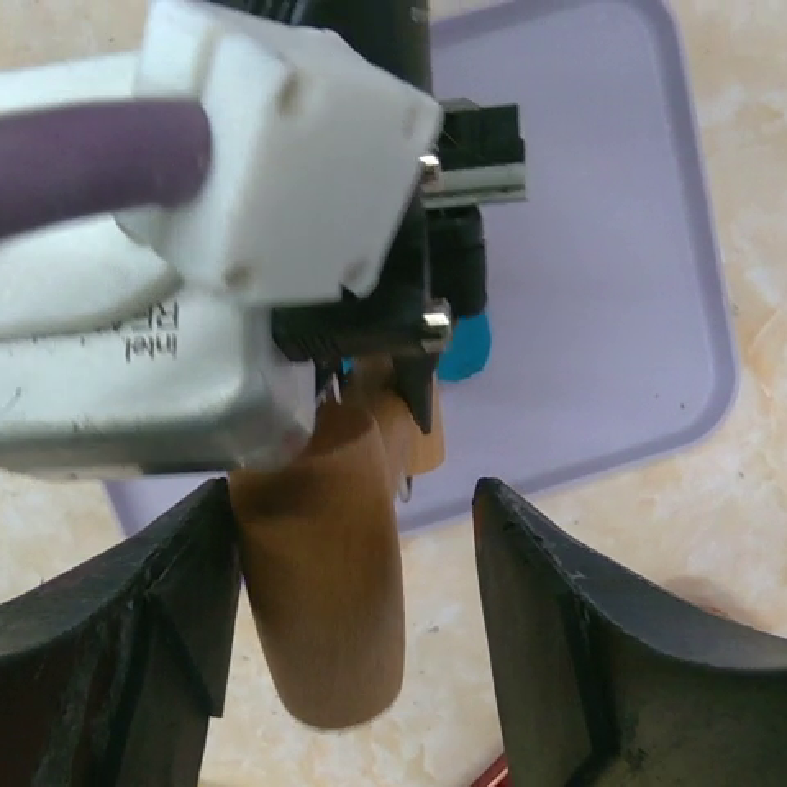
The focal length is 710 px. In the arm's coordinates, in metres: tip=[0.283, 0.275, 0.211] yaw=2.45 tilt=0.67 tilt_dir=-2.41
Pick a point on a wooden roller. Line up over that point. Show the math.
Wooden roller: at (313, 509)
Spot straight below the gripper: (355, 496)
Offset right in the picture ≈ -0.009 m
Offset up in the picture ≈ 0.008 m
Picture right, in the arm's axes = (cos(yaw), sin(yaw)) = (cos(2.45), sin(2.45)) = (-0.770, 0.638)
Picture up, in the arm's axes = (-sin(yaw), cos(yaw)) = (-0.638, -0.770)
Move = offset right × picture right + offset up × picture up = -0.009 × (-0.770, 0.638) + 0.008 × (-0.638, -0.770) = (0.002, -0.012) m
Target = tip + move = (0.283, 0.275) + (0.002, -0.012) = (0.285, 0.263) m
Distance to move = √(0.002² + (-0.012)²) = 0.012 m
Lined up to begin with (within 0.02 m)? 0.012 < 0.02, so yes
